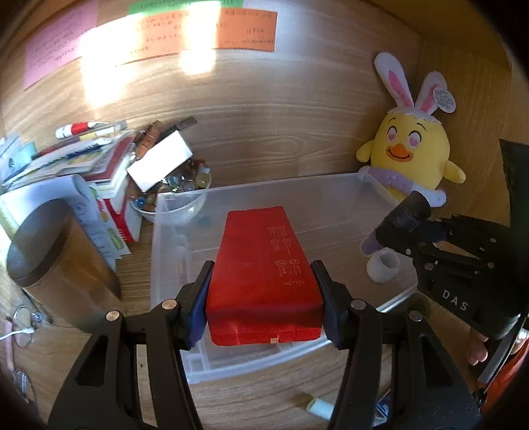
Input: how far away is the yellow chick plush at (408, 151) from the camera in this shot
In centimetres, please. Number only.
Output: 24.5
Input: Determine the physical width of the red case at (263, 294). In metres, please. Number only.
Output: 0.052
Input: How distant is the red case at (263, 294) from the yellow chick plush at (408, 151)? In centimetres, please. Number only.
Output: 30.4
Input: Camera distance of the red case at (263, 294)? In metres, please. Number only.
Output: 0.087
